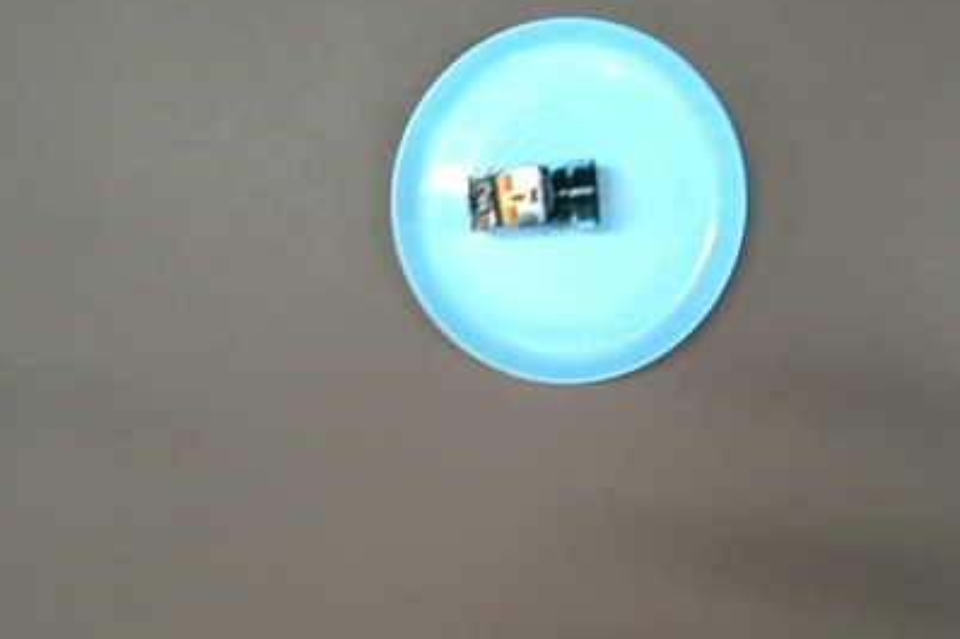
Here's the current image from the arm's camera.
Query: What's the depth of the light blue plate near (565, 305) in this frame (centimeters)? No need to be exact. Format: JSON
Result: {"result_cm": 51}
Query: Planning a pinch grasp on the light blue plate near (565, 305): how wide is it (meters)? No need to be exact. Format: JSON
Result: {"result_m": 0.19}
